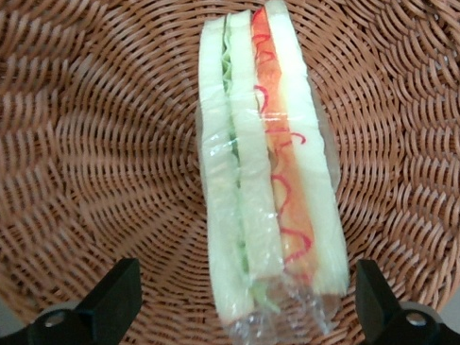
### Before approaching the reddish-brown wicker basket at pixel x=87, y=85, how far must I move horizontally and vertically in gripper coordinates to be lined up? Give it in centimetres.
left 10.3 centimetres; up 7.9 centimetres

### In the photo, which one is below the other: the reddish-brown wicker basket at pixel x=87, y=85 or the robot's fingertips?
the robot's fingertips

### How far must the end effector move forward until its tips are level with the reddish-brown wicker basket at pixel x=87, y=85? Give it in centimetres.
roughly 7.2 centimetres

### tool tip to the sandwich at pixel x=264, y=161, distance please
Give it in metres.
roughly 0.052 metres

